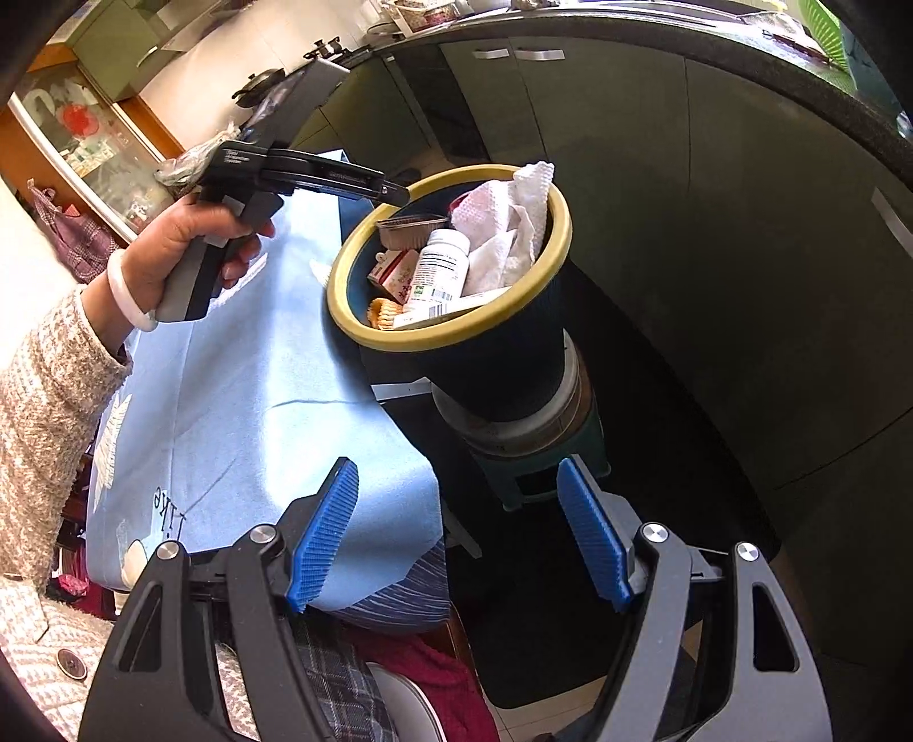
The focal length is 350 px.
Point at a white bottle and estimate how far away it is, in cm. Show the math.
Location: (442, 266)
Edges: (415, 267), (464, 281)
Size in pixels = √((464 − 415)² + (281 − 267)²) = 51 px
Physical size ≈ 4.5 cm
Distance from the camera = focal length × physical size / size in pixels = 350 × 4.5 / 51 = 30.9 cm
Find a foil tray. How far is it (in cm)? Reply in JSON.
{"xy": [408, 226], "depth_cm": 32.5}
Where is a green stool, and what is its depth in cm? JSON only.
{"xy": [543, 457], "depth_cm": 51.2}
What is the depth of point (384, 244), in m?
0.351
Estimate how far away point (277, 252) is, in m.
0.317
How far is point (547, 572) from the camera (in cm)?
66.6
